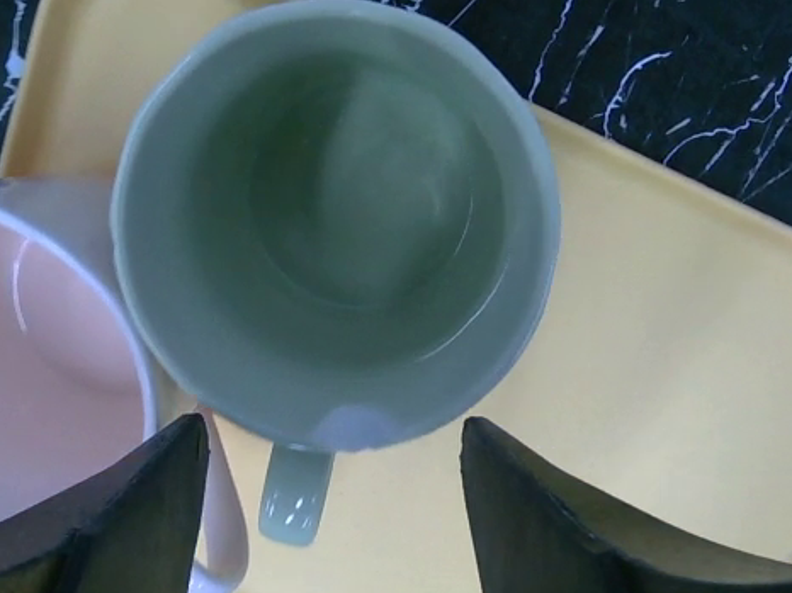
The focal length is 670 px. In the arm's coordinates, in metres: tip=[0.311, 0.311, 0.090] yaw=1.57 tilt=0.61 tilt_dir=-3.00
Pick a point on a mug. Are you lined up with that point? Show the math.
Mug: at (335, 182)
Where the gripper would land if it went straight down: (331, 433)
Offset right in the image ≈ -0.007 m
Offset up in the image ≈ 0.052 m
Image right, in the arm's axes = (cos(yaw), sin(yaw)) = (cos(1.57), sin(1.57)) = (0.001, 1.000)
Image up, in the arm's axes = (-sin(yaw), cos(yaw)) = (-1.000, 0.001)
Move = offset right × image right + offset up × image up = -0.007 × (0.001, 1.000) + 0.052 × (-1.000, 0.001) = (-0.052, -0.007) m
New position = tip + move = (0.311, 0.311) + (-0.052, -0.007) = (0.259, 0.304) m
Distance to move = √((-0.052)² + (-0.007)²) = 0.052 m
Lined up (within 0.02 m)? 0.052 ≥ 0.02, so no
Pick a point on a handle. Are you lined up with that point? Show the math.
Handle: at (296, 476)
Where the gripper would land if it went straight down: (331, 433)
Offset right in the image ≈ -0.009 m
Offset up in the image ≈ -0.013 m
Image right, in the arm's axes = (cos(yaw), sin(yaw)) = (cos(1.57), sin(1.57)) = (0.001, 1.000)
Image up, in the arm's axes = (-sin(yaw), cos(yaw)) = (-1.000, 0.001)
Move = offset right × image right + offset up × image up = -0.009 × (0.001, 1.000) + (-0.013) × (-1.000, 0.001) = (0.013, -0.009) m
New position = tip + move = (0.311, 0.311) + (0.013, -0.009) = (0.324, 0.302) m
Distance to move = √(0.013² + (-0.009)²) = 0.016 m
Lined up (within 0.02 m)? 0.016 < 0.02, so yes
